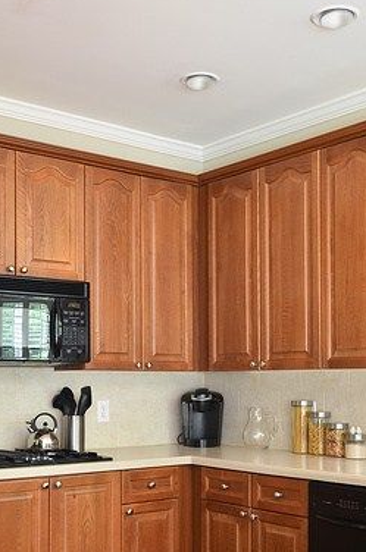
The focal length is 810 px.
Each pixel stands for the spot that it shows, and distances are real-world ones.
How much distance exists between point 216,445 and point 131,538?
926 mm

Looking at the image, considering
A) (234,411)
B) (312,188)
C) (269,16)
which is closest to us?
(269,16)

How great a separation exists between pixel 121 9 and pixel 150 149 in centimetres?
164

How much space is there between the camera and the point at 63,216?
156 inches

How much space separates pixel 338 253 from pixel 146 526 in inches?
61.8

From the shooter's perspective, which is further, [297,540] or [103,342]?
[103,342]

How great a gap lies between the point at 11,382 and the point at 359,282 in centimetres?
173

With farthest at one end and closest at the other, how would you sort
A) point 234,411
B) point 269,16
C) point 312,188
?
point 234,411, point 312,188, point 269,16

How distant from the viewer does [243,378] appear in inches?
181

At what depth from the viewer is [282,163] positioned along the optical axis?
4.11 m

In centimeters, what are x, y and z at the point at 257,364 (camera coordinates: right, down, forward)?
(38, 46, 412)

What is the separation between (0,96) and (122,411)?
1.74 metres

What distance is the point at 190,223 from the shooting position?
4.54m

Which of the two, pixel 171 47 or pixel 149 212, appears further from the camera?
pixel 149 212

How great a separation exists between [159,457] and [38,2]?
6.80 feet

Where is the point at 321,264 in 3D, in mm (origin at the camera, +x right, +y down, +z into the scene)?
(646, -45, 3843)

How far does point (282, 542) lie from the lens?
3.47 metres

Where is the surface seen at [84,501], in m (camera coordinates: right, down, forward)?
(-0.44, 1.01, 3.55)

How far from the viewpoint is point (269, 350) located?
4067mm

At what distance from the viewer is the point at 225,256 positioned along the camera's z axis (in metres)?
4.39

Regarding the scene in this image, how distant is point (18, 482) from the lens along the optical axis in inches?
131

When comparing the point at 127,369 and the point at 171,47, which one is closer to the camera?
the point at 171,47

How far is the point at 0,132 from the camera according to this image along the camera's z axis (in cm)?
407
